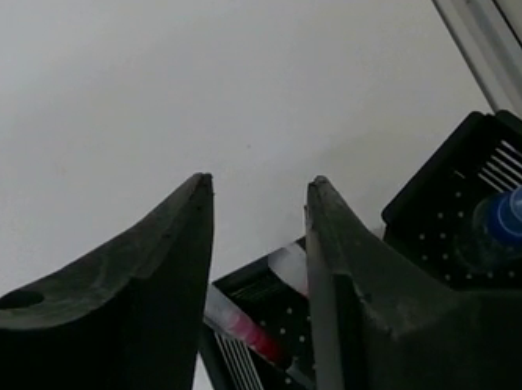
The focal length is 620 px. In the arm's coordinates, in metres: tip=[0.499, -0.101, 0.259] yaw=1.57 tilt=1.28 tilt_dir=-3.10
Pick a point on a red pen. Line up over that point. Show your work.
Red pen: pixel (254, 334)
Going straight down, the gripper lands at: (329, 300)
Gap right in the image ~ -0.027 m
Gap up in the image ~ -0.025 m
Image right, in the arm's axes = (cos(yaw), sin(yaw)) = (cos(1.57), sin(1.57)) = (0.001, 1.000)
Image up, in the arm's axes = (-sin(yaw), cos(yaw)) = (-1.000, 0.001)
Move = gap right * image right + gap up * image up = -0.027 * (0.001, 1.000) + (-0.025) * (-1.000, 0.001) = (0.025, -0.027) m
Goal = tip + move = (0.499, -0.101) + (0.025, -0.027) = (0.524, -0.128) m
Length of the move = sqrt(0.025**2 + (-0.027)**2) = 0.037 m
Already lined up (within 0.02 m)? 0.037 >= 0.02, so no
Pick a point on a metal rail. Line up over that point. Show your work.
Metal rail: pixel (471, 7)
Going straight down, the gripper lands at: (329, 300)
Gap right in the image ~ 0.112 m
Gap up in the image ~ 0.222 m
Image right, in the arm's axes = (cos(yaw), sin(yaw)) = (cos(1.57), sin(1.57)) = (0.001, 1.000)
Image up, in the arm's axes = (-sin(yaw), cos(yaw)) = (-1.000, 0.001)
Move = gap right * image right + gap up * image up = 0.112 * (0.001, 1.000) + 0.222 * (-1.000, 0.001) = (-0.222, 0.112) m
Goal = tip + move = (0.499, -0.101) + (-0.222, 0.112) = (0.277, 0.011) m
Length of the move = sqrt((-0.222)**2 + 0.112**2) = 0.249 m
Already lined up (within 0.02 m)? 0.249 >= 0.02, so no
